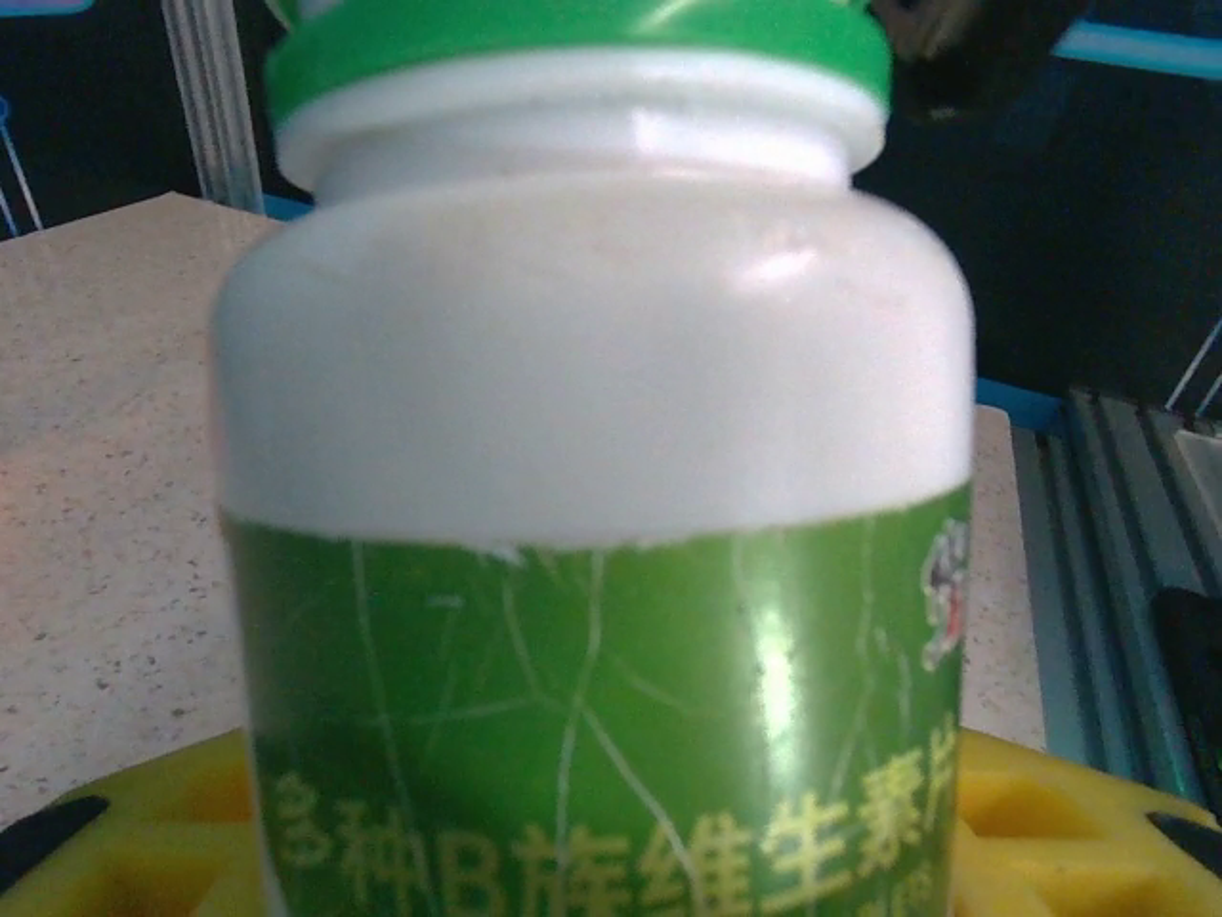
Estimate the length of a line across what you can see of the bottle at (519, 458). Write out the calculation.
Real size ~ 5.3 cm
Edge pixels: (218, 458), (969, 458)
Apparent size = 969 - 218 = 751 px
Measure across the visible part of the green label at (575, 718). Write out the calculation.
Real size ~ 5.0 cm
Edge pixels: (253, 731), (955, 703)
Apparent size = sqrt((955 - 253)**2 + (731 - 703)**2) = 703 px
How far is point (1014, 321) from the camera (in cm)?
51.0
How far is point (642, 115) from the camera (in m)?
0.047
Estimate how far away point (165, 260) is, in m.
0.538
